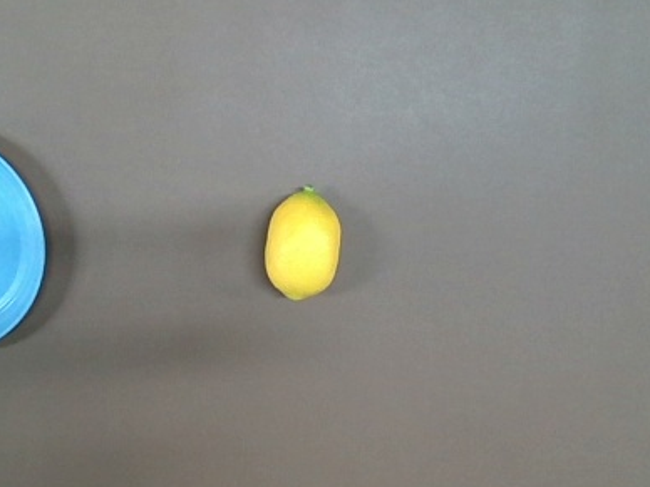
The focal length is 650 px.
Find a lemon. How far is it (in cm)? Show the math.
Position in the image: (305, 226)
Edge pixels: (294, 300), (312, 187)
Size in pixels = sqrt((312 - 294)^2 + (300 - 187)^2) = 114 px
Real size: about 9.3 cm
Depth = focal length * real size / size in pixels = 650 * 9.3 / 114 = 53.0 cm
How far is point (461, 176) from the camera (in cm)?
55.7
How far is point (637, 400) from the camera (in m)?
0.595
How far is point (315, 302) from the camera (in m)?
0.581
